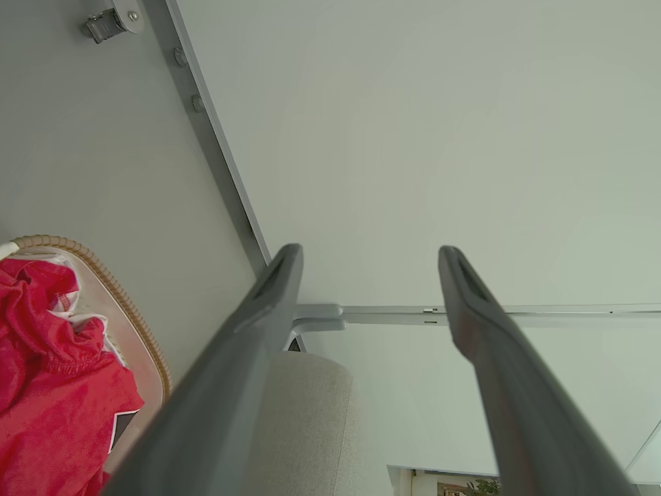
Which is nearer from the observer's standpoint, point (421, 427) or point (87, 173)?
point (87, 173)

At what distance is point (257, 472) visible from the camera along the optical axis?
542 mm

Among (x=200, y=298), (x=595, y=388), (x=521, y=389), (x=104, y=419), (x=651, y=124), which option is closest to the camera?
(x=521, y=389)

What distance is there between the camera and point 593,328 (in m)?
0.792

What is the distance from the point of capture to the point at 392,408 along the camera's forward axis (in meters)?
1.241

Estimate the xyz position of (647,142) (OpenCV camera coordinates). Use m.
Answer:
(0.553, -0.185, 0.520)

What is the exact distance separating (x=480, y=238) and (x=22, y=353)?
0.759 metres

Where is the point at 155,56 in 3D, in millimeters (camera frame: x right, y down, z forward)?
(-330, -361, 640)

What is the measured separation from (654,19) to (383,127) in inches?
17.43

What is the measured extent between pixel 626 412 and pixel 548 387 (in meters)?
1.350

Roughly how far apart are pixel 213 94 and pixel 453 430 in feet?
4.423

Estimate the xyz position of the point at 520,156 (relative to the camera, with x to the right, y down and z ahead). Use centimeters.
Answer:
(36.0, -17.3, 60.0)

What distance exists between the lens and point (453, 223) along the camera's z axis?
72.3 cm

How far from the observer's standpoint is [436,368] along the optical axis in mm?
1046

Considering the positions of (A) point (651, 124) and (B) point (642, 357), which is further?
(B) point (642, 357)

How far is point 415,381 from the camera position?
1.109 metres

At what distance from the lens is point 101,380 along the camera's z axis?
0.400 meters

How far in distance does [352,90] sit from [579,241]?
56.9cm

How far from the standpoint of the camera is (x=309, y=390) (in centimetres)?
67.0

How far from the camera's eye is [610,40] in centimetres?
45.5

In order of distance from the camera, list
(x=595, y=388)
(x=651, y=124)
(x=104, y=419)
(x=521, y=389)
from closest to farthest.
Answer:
(x=521, y=389) → (x=104, y=419) → (x=651, y=124) → (x=595, y=388)

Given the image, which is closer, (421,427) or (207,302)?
(207,302)

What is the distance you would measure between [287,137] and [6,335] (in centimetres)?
51.7
